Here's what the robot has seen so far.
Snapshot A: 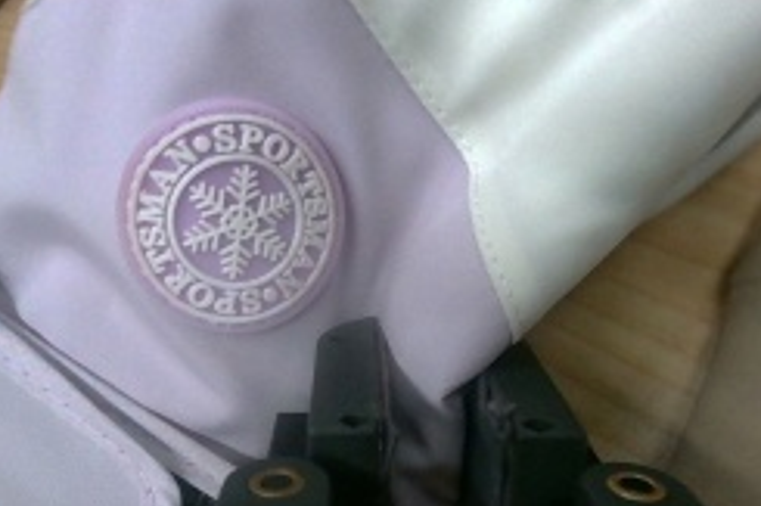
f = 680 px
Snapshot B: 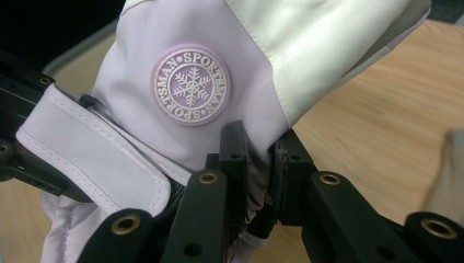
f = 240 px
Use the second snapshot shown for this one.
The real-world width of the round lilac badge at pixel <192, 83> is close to 1.1 inches.
